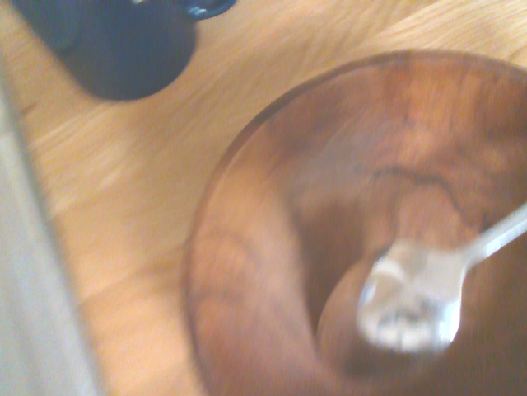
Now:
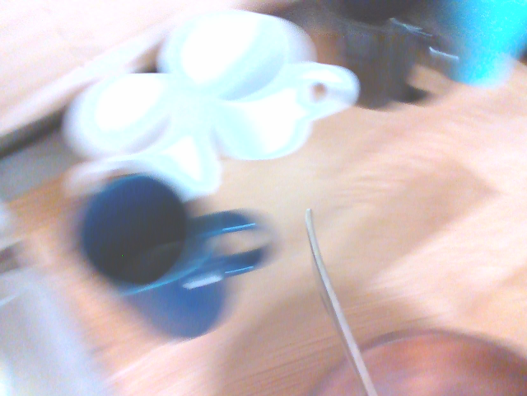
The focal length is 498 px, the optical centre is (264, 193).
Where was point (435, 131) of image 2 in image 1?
out of view
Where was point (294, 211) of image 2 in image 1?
out of view
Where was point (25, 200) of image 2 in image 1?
out of view
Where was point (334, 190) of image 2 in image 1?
out of view
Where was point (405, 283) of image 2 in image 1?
[435, 30]
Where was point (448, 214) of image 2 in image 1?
out of view
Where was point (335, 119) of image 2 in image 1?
out of view
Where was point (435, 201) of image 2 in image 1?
out of view
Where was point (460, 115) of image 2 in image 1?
out of view
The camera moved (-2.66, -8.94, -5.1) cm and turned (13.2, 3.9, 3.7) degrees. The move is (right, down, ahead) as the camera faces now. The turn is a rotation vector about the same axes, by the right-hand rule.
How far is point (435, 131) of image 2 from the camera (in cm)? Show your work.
Same point in image 1: out of view, so can't triangulate
Estimated depth: about 39.3 cm
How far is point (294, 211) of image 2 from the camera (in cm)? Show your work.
Same point in image 1: out of view, so can't triangulate
Estimated depth: about 37.4 cm
